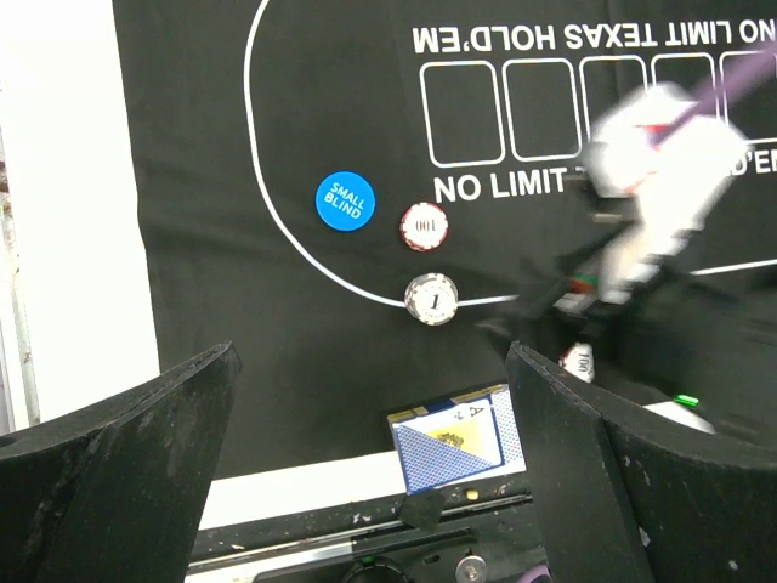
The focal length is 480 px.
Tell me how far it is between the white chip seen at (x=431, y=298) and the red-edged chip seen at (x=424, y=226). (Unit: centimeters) 6.3cm
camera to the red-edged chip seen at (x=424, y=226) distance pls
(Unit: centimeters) 41.2cm
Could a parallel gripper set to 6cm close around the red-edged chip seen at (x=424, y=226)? Yes
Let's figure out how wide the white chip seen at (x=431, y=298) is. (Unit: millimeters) 45mm
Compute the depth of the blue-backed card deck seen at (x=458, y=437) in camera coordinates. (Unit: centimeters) 40.6cm
